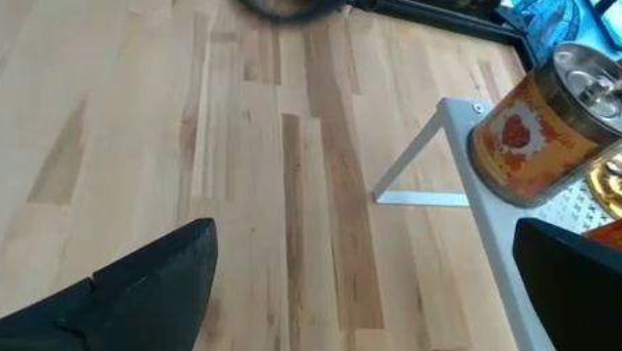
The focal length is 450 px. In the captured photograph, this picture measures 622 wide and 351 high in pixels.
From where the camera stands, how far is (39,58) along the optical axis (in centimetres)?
43.7

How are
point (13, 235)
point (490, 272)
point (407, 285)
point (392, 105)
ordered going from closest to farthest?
point (13, 235), point (407, 285), point (490, 272), point (392, 105)

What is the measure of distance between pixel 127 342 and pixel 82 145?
0.383 metres

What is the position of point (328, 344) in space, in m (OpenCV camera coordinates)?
(0.016, 0.141, 0.379)

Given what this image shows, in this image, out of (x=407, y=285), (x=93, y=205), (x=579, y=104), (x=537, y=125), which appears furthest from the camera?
(x=407, y=285)

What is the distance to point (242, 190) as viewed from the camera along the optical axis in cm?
43.1

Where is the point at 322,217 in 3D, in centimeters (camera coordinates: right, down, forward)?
(1.2, 4.1, 44.1)

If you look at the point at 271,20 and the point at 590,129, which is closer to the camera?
the point at 590,129

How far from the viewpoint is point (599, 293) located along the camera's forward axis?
0.077 metres

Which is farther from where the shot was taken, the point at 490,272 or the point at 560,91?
the point at 490,272

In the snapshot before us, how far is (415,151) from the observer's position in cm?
41.5

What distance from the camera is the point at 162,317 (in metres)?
0.080

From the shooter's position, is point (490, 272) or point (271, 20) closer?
point (490, 272)

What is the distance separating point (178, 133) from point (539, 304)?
396mm

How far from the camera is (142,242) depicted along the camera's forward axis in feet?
1.236

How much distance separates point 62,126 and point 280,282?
9.49 inches

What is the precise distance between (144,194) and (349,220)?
7.65 inches

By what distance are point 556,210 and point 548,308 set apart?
26.5 centimetres

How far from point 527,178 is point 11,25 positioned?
0.493 metres

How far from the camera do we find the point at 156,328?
0.079m

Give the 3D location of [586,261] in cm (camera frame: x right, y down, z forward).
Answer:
(5.1, 1.6, 8.0)

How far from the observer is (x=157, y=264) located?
0.260ft

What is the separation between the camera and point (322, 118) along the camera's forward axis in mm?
510
